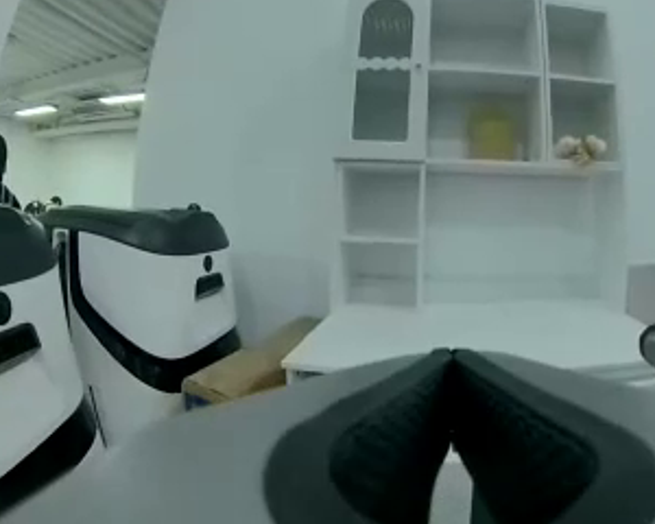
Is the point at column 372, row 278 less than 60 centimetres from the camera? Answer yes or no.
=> No
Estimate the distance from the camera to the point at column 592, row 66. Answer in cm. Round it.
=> 80
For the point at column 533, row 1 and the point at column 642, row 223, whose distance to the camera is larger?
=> point at column 642, row 223
